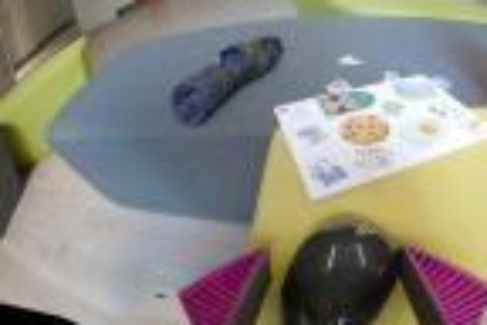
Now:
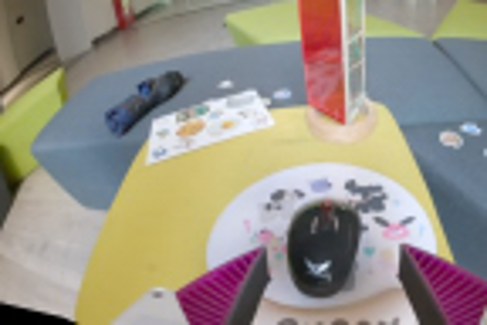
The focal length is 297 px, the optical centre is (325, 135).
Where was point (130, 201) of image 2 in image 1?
hidden
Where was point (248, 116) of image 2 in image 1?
[449, 116]
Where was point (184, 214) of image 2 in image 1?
hidden
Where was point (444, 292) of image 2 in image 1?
on the gripper
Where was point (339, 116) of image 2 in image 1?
out of view
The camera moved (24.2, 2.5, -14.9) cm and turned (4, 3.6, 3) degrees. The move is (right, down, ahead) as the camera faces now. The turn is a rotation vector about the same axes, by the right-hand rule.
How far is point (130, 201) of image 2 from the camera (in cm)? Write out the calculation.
Same point in image 1: hidden, so can't triangulate
Depth ~ 32.5 cm
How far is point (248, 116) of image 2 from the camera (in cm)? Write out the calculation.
Same point in image 1: (449, 116)
Lens distortion: too large to triangulate
Depth ~ 46.5 cm
